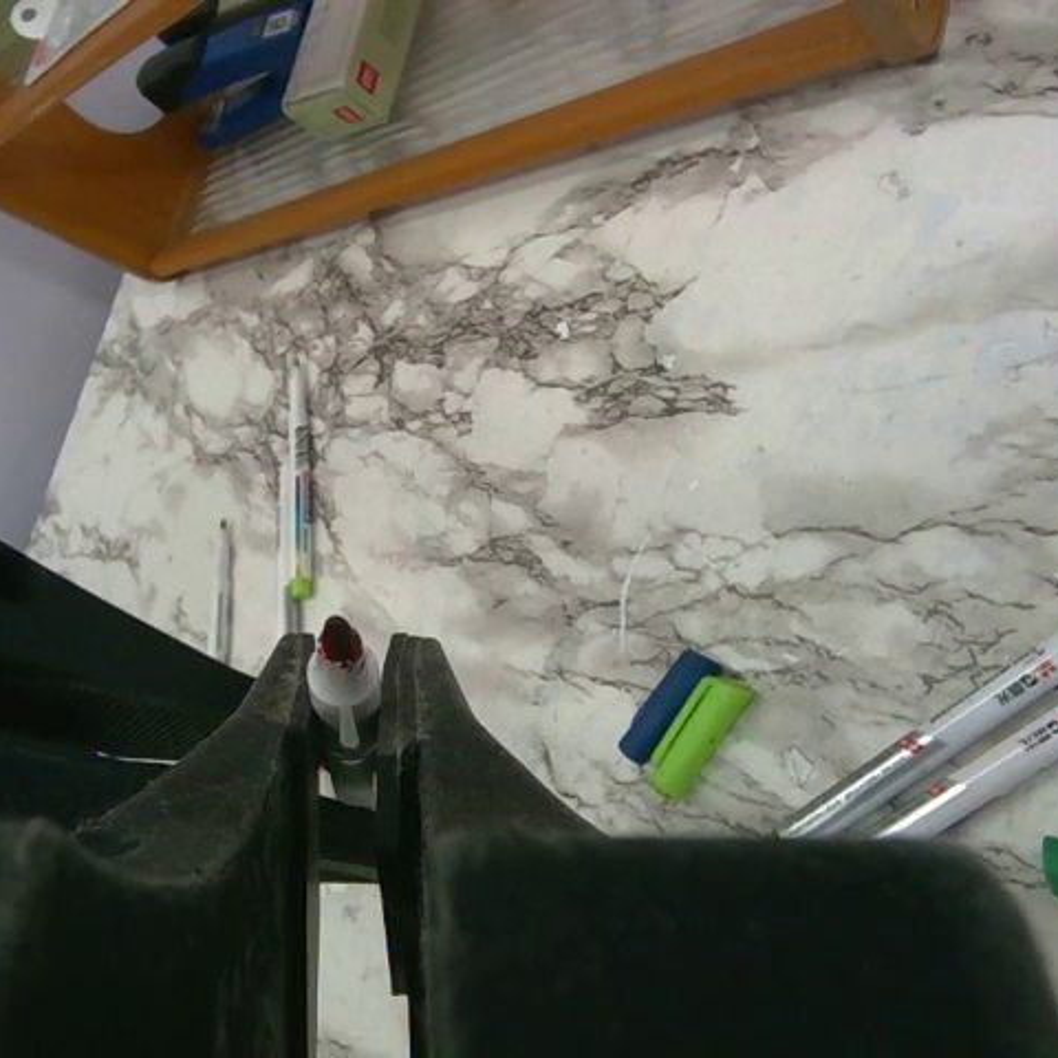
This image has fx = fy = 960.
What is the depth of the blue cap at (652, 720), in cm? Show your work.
Physical size ≈ 4.1 cm
Edges: (624, 755), (706, 657)
Size in the image = √((706 - 624)² + (755 - 657)²) = 128 px
Depth = focal length × physical size / size in the image = 960 × 4.1 / 128 = 30.7 cm
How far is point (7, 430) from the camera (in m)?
0.736
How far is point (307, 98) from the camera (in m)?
0.486
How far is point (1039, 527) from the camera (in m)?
0.244
